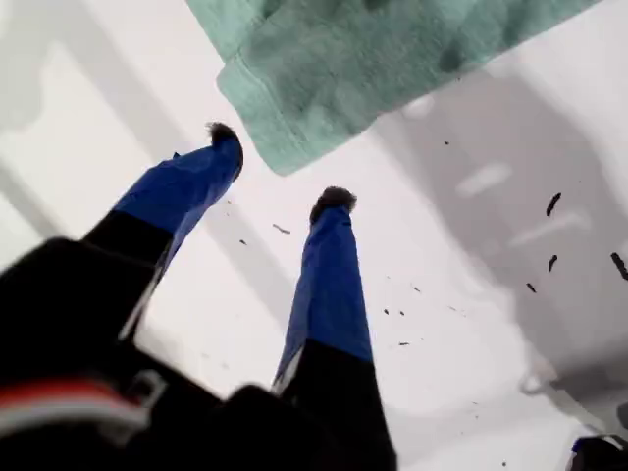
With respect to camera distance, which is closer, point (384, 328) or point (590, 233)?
point (590, 233)

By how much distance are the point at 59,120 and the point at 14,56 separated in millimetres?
35

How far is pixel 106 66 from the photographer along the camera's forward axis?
0.728 feet

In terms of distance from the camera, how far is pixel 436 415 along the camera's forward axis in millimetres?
290

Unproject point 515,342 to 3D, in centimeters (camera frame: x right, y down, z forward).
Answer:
(10.0, 5.2, 23.6)

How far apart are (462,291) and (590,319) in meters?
0.053

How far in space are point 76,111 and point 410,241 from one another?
181 mm

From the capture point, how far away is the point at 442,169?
19.0 cm

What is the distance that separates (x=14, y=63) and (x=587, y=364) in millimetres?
313

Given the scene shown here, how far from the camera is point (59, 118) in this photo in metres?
0.256

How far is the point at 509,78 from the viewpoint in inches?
6.28

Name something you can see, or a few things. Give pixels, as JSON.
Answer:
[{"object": "tshirt", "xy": [373, 59]}]

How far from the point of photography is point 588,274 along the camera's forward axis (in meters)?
0.197

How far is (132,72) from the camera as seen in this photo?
0.715 ft

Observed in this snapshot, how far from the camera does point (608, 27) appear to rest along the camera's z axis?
14.1 cm

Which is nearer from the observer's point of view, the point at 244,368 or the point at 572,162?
the point at 572,162

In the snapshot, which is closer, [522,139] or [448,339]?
[522,139]

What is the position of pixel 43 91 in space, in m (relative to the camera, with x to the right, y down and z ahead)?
(-0.136, -0.074, 0.248)
